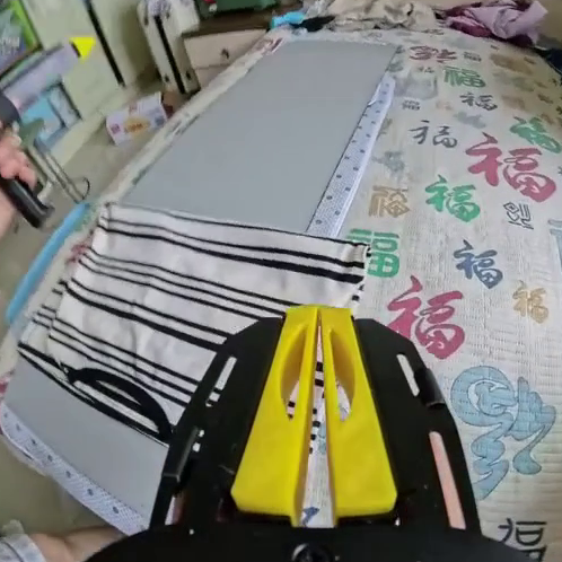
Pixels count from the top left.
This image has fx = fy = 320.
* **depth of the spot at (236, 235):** 0.50 meters
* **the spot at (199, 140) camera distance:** 0.70 meters
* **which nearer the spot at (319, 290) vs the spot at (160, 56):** The spot at (319, 290)
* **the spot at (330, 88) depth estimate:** 0.75 meters
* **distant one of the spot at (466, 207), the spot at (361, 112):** The spot at (361, 112)
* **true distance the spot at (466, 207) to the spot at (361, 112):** 0.35 meters
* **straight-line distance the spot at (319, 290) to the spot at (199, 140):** 0.50 meters
